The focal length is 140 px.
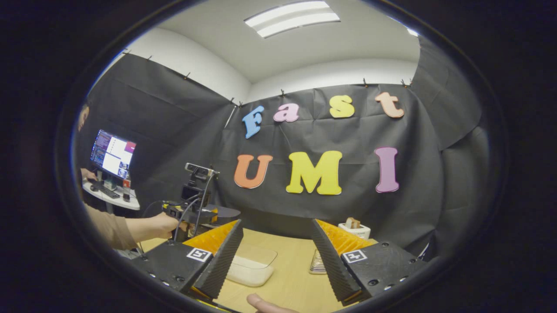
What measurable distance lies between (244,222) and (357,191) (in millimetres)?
788

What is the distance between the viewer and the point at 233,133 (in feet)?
4.46

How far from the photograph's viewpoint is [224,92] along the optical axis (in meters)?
2.12

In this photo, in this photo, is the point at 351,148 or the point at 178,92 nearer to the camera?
the point at 351,148

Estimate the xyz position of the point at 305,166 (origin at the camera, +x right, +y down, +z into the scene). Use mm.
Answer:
(193, -27, 918)

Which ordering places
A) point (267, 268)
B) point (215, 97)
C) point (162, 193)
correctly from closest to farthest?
point (267, 268)
point (162, 193)
point (215, 97)

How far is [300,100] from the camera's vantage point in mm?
1185

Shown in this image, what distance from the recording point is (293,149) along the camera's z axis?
1009mm

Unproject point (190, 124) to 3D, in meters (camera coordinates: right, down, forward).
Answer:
(-0.836, -0.508, 1.154)

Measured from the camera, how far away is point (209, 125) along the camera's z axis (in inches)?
50.61

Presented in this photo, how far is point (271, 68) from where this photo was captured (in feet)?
7.91

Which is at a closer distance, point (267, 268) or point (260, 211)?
point (267, 268)

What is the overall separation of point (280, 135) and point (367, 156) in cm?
68.3

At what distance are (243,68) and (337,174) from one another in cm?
323.9

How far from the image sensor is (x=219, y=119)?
138.5 cm

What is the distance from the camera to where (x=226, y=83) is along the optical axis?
2152 millimetres

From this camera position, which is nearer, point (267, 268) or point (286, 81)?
point (267, 268)

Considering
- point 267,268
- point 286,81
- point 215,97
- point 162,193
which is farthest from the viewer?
point 286,81

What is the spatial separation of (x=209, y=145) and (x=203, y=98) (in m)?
0.62

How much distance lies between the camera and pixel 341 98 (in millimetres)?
973

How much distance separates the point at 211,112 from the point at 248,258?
4.901 ft

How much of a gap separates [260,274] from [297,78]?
303.2 cm

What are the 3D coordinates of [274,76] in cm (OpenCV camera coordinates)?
(-3.0, -237.2, 256.3)
